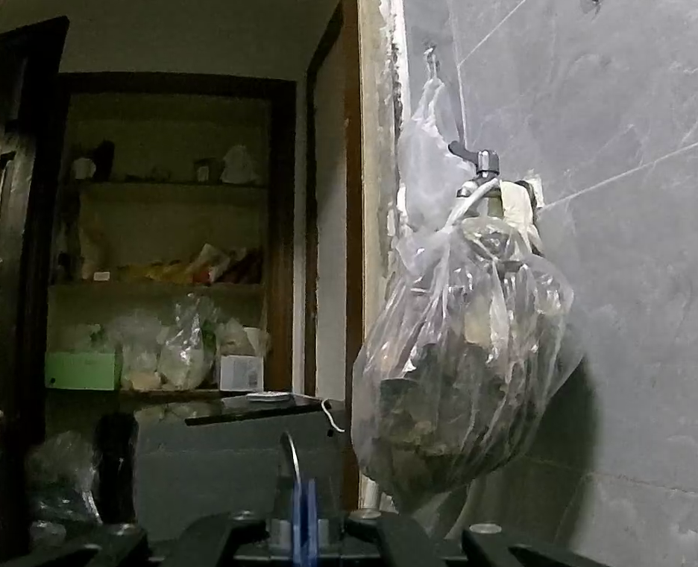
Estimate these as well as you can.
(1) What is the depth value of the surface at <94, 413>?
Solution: It's 67.2 in away.
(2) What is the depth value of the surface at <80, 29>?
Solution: It's 64.6 in away.
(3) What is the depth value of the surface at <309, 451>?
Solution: It's 43.3 in away.
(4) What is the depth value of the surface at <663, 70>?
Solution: It's 17.8 in away.
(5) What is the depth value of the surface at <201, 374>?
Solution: It's 74.0 in away.
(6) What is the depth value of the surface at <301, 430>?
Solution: It's 43.4 in away.
